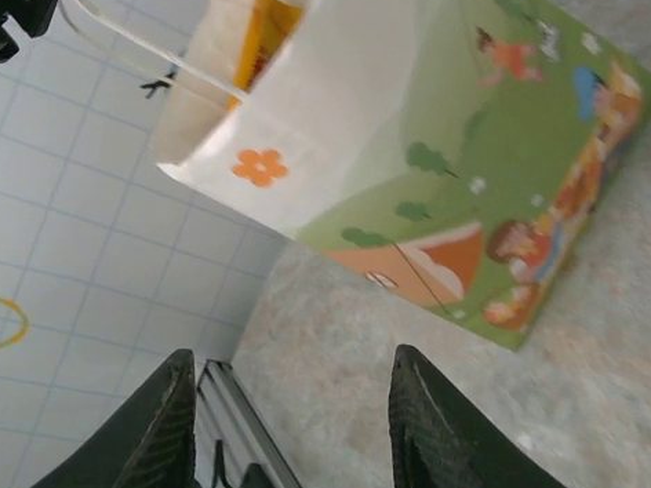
<question>Is the yellow packet located at <275, 18> positioned more than 2.4 cm off the gripper's forward line of sight?</question>
<answer>Nope.</answer>
<question>Which side of the frame should the bag located at <437, 128> be slid toward to align with the gripper?</question>
<answer>Left.</answer>
<question>quick one: in the image, would the bag located at <437, 128> go down or up to get to the yellow packet located at <275, 18>?</question>
<answer>Up.</answer>
<question>If the robot picked up the bag located at <437, 128> and set it down at the yellow packet located at <275, 18>, would the object move farther from the camera or closer to the camera?</question>
<answer>Farther.</answer>
